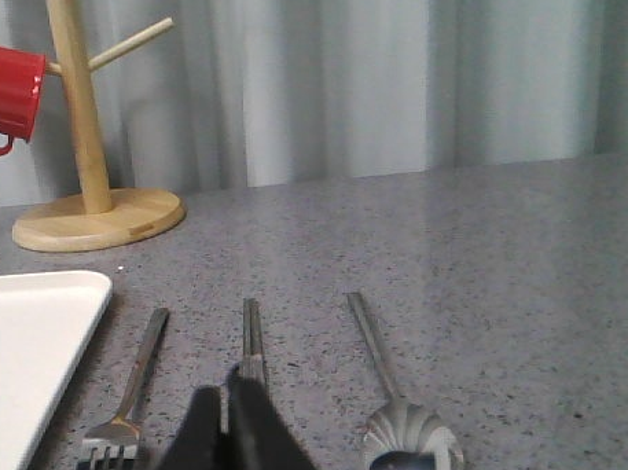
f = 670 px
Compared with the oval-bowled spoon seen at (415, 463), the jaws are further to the left in the image.
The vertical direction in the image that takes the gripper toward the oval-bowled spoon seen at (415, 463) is down.
